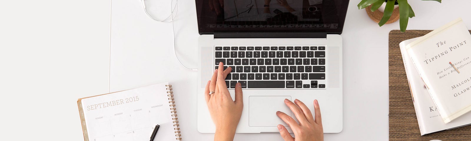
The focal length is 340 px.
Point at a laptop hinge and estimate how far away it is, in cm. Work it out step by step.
Location: (269, 35)
Edges: (214, 35), (326, 35)
Size in pixels = 326 − 214 = 112 px
Actual size ≈ 28.3 cm
Distance from the camera = focal length × actual size / size in pixels = 340 × 28.3 / 112 = 85.9 cm
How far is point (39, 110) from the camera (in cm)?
88.9
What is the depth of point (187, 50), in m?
0.879
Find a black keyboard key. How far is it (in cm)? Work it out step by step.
Location: (265, 84)
Edges: (247, 84), (284, 84)
Size in pixels = 284 − 247 = 37 px
Actual size ≈ 9.1 cm
Distance from the camera = focal length × actual size / size in pixels = 340 × 9.1 / 37 = 83.6 cm
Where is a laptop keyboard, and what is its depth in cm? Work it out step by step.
Location: (273, 66)
Edges: (214, 63), (324, 69)
Size in pixels = √((324 − 214)² + (69 − 63)²) = 110 px
Actual size ≈ 27.4 cm
Distance from the camera = focal length × actual size / size in pixels = 340 × 27.4 / 110 = 84.7 cm
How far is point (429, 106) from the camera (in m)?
0.820
